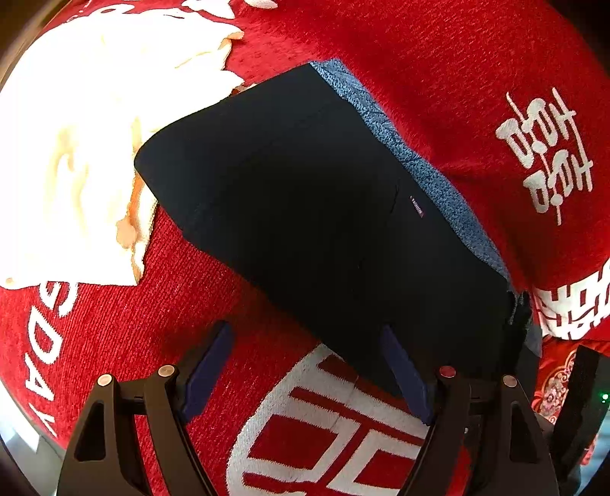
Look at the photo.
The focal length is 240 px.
Is the spot at (375, 185) farther from the camera than the spot at (174, 268), or is it the other way around?

The spot at (375, 185).

At what distance from the camera does the spot at (287, 333) appear, in m?

Around 0.17 m.

need distance the spot at (410, 381) to the spot at (135, 221)
[m]

Around 0.17 m.

So how far away from us is the spot at (135, 221) in this picture, in m?

Around 0.12 m.

Next: the spot at (425, 141) or the spot at (218, 357), which is closer to the camera?

The spot at (218, 357).

Could you estimate how far the spot at (410, 381) is from the camera, in m?

Around 0.08 m.

